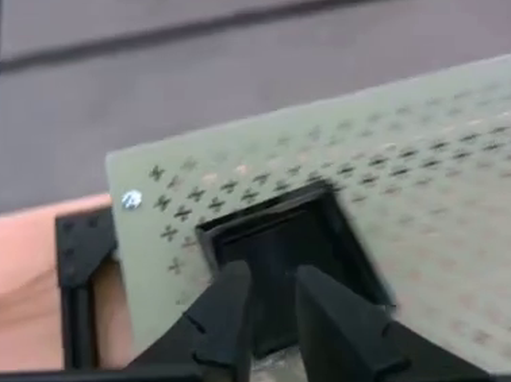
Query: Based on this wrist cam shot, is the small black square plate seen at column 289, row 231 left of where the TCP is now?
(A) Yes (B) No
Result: B
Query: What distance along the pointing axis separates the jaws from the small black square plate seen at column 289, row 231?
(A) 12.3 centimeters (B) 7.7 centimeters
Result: B
